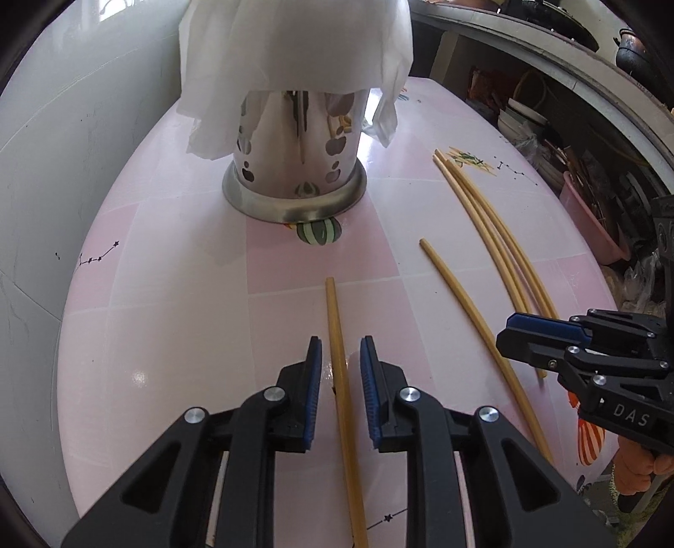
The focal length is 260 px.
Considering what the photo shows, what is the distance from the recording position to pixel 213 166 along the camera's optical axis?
198 mm

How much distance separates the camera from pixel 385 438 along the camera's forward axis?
65 mm

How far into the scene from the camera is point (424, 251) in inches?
7.00

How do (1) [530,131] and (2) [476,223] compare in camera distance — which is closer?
(2) [476,223]

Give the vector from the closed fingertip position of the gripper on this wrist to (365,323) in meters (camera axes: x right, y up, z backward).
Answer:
(0.016, 0.012, -0.015)

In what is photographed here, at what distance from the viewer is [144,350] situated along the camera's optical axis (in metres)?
0.116

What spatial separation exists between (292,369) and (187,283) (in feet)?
0.306

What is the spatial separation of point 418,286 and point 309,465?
0.124 m

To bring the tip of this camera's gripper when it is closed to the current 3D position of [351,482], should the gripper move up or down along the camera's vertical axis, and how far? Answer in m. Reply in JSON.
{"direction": "down", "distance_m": 0.062}

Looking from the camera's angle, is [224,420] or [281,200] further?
[281,200]

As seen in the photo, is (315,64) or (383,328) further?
(383,328)

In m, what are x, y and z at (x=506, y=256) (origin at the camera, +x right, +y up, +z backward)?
(0.142, 0.023, -0.183)

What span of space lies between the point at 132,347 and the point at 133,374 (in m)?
0.016

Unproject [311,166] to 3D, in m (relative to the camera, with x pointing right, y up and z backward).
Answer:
(-0.016, 0.073, -0.149)

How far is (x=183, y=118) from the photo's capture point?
0.821 feet

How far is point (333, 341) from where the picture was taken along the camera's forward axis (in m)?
0.137

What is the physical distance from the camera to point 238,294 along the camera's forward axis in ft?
0.470

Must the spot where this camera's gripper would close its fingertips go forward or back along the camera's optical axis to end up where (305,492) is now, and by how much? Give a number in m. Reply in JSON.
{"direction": "back", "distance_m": 0.035}

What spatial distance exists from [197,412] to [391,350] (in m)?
0.104

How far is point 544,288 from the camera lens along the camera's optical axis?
0.172 meters

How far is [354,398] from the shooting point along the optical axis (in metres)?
0.123

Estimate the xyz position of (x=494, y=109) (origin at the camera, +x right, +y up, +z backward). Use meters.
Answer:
(0.560, 0.624, -0.642)

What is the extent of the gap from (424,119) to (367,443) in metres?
0.394

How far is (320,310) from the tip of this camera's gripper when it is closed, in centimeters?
2.7

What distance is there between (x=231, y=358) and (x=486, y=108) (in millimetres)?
1012

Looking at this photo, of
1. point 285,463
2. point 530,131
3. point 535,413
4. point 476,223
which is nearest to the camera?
point 285,463

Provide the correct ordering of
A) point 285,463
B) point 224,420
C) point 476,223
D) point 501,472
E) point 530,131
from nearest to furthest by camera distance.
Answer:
1. point 501,472
2. point 224,420
3. point 285,463
4. point 476,223
5. point 530,131
